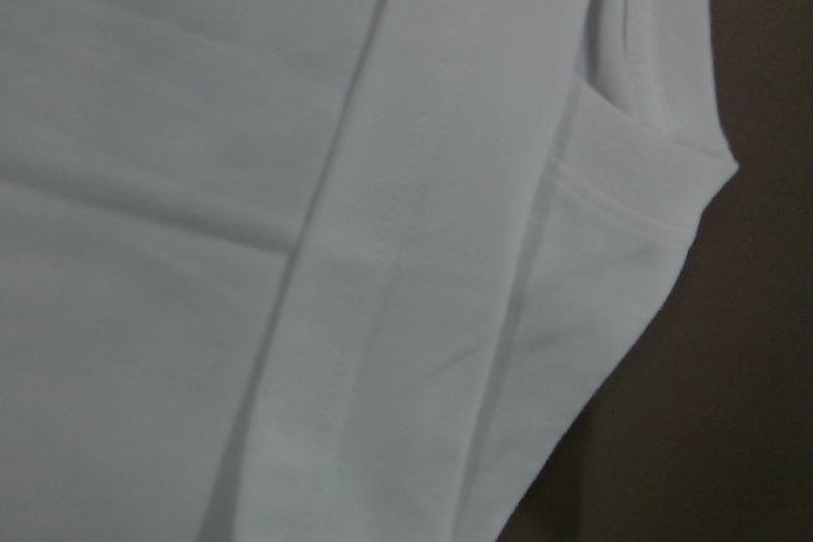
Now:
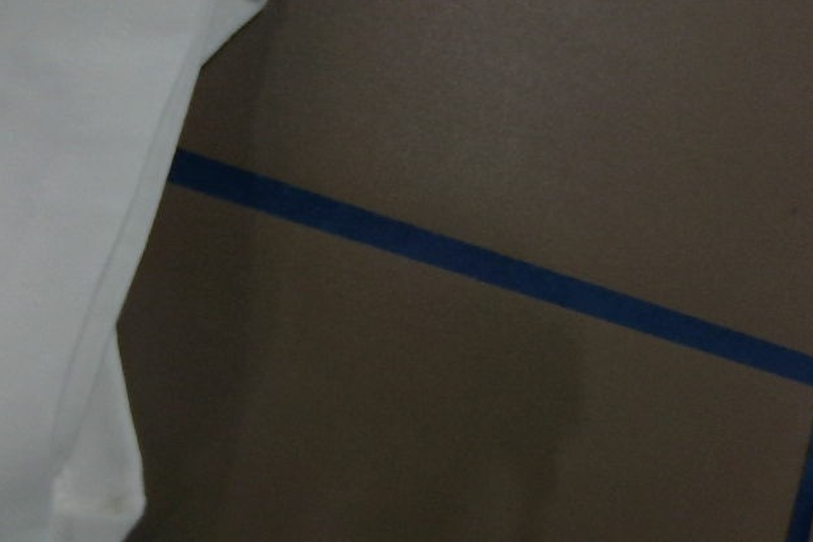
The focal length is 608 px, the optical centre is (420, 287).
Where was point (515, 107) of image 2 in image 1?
out of view
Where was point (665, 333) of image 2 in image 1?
out of view
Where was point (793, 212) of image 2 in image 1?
out of view
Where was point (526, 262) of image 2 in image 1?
out of view
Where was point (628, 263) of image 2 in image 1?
out of view
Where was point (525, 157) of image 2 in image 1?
out of view
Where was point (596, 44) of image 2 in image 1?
out of view
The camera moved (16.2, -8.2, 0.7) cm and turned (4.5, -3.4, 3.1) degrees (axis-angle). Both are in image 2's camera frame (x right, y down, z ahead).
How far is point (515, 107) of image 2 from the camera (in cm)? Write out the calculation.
Same point in image 1: out of view, so can't triangulate
Depth by eye ≈ 19.0 cm
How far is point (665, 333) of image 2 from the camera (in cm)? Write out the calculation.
Same point in image 1: out of view, so can't triangulate
Depth by eye ≈ 20.0 cm
